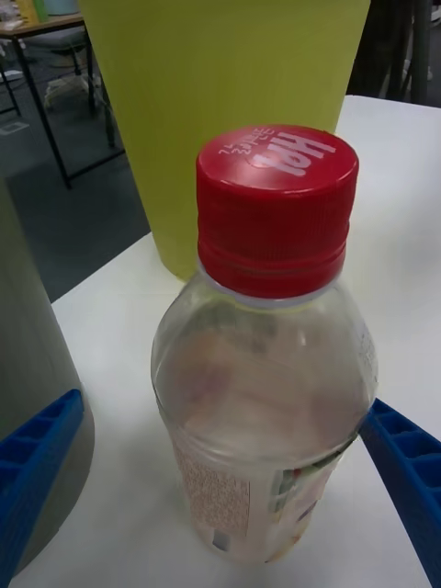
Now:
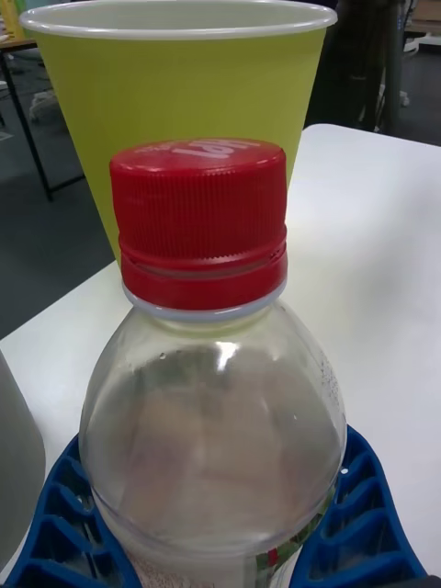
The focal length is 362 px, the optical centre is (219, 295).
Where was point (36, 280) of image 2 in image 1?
[58, 267]
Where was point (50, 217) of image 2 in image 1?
[69, 204]
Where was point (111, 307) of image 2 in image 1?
[147, 279]
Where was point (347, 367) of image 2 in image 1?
[392, 334]
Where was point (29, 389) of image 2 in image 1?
[73, 357]
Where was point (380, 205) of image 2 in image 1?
[415, 174]
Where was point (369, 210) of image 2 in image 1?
[404, 180]
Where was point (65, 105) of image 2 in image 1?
[107, 64]
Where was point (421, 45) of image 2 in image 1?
out of view
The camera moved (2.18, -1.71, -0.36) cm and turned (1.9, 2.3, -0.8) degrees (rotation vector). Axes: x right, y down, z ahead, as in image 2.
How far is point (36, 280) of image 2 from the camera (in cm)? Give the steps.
In image 1: (58, 267)
Lens distortion: small
Corrected for the turn = (58, 267) rotated by (-1.9, -2.3, 0.8) degrees = (41, 276)
Parallax in x = 41 - 36 = 5 px, too small to triangulate
Depth by eye ≈ 148.9 cm
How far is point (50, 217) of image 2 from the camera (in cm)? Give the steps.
In image 1: (69, 204)
Lens distortion: small
Corrected for the turn = (69, 204) rotated by (-1.9, -2.3, 0.8) degrees = (54, 213)
Parallax in x = 54 - 50 = 4 px, too small to triangulate
Depth by eye ≈ 183.9 cm
